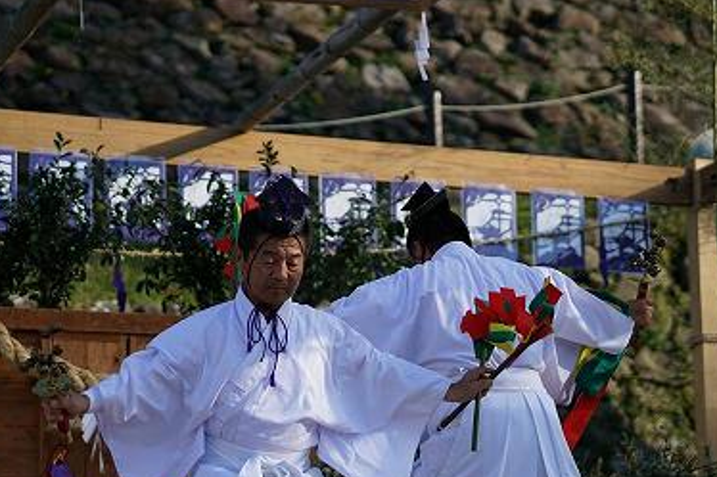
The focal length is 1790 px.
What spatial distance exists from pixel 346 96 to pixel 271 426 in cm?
951

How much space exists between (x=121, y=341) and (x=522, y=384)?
6.05 ft

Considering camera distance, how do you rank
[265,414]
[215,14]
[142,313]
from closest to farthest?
[265,414] → [142,313] → [215,14]

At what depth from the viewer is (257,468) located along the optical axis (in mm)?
5030

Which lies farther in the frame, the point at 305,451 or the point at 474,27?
the point at 474,27

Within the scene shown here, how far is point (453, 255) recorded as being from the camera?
20.5 feet

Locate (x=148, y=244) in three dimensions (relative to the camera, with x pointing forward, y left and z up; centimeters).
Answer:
(808, 94, -3)

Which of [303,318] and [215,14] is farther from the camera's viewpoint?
[215,14]

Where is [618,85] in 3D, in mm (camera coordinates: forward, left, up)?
(15390, -2228, 1315)

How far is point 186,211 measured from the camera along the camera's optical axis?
8.03 metres

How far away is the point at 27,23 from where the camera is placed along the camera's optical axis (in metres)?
7.96

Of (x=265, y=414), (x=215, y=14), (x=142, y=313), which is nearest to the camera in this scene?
(x=265, y=414)

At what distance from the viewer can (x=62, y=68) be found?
13.7 metres

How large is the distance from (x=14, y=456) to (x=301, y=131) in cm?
732

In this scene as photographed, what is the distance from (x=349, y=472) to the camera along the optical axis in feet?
17.4

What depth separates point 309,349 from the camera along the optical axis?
207 inches

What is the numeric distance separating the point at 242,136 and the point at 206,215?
699mm

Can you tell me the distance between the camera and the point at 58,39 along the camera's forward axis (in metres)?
13.9

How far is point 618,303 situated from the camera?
6450mm

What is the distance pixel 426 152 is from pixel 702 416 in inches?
74.4

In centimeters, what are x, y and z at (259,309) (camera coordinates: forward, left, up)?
(520, 29, -21)

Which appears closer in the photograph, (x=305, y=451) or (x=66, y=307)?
(x=305, y=451)

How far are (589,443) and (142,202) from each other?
6.23 metres
